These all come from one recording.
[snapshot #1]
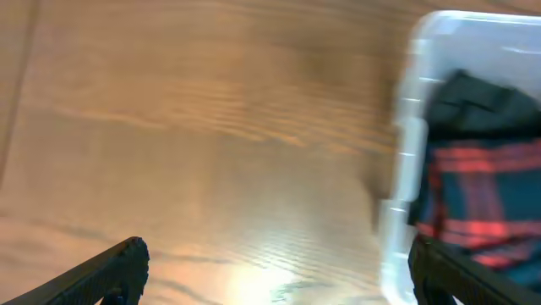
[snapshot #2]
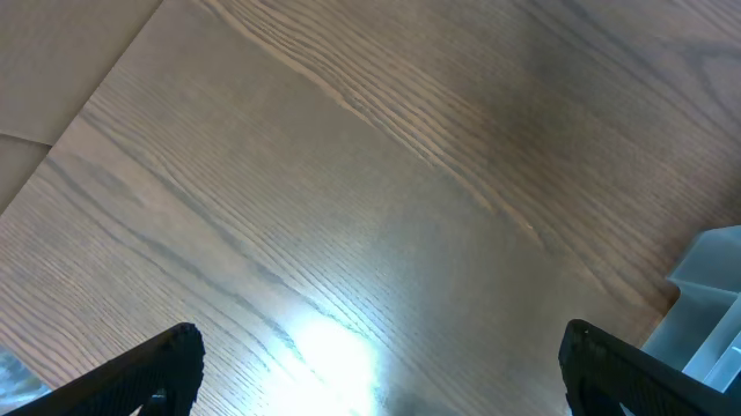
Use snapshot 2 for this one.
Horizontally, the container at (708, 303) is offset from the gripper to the right.
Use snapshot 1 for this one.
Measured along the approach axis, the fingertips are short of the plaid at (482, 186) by sixteen centimetres.
